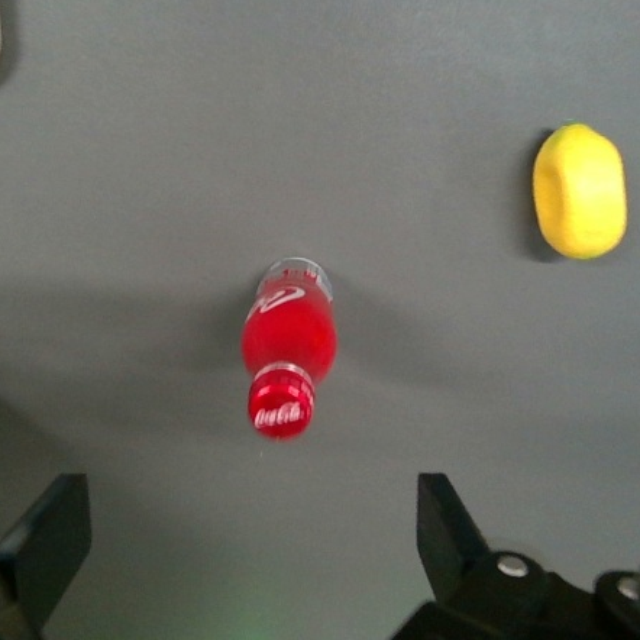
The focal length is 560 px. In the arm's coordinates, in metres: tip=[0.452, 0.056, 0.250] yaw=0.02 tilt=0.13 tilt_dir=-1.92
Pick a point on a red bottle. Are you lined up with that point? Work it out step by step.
Red bottle: at (290, 332)
Where the gripper would land: (269, 365)
Gap right in the picture ≈ 0.008 m
Gap up in the picture ≈ 0.003 m
Picture right, in the arm's axes = (cos(yaw), sin(yaw)) = (cos(0.02), sin(0.02)) = (1.000, 0.020)
Picture up, in the arm's axes = (-sin(yaw), cos(yaw)) = (-0.020, 1.000)
Move = gap right * picture right + gap up * picture up = 0.008 * (1.000, 0.020) + 0.003 * (-0.020, 1.000) = (0.008, 0.003) m
Goal = tip + move = (0.452, 0.056) + (0.008, 0.003) = (0.460, 0.059) m
Length of the move = sqrt(0.008^2 + 0.003^2) = 0.009 m
Lined up (within 0.02 m)? 0.009 < 0.02, so yes
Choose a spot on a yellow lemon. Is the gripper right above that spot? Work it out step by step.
Yellow lemon: at (579, 180)
Where the gripper would land: (269, 365)
Gap right in the picture ≈ 0.178 m
Gap up in the picture ≈ 0.070 m
Picture right, in the arm's axes = (cos(yaw), sin(yaw)) = (cos(0.02), sin(0.02)) = (1.000, 0.020)
Picture up, in the arm's axes = (-sin(yaw), cos(yaw)) = (-0.020, 1.000)
Move = gap right * picture right + gap up * picture up = 0.178 * (1.000, 0.020) + 0.070 * (-0.020, 1.000) = (0.177, 0.074) m
Goal = tip + move = (0.452, 0.056) + (0.177, 0.074) = (0.629, 0.130) m
Length of the move = sqrt(0.177^2 + 0.074^2) = 0.192 m
Lined up (within 0.02 m)? 0.192 >= 0.02, so no
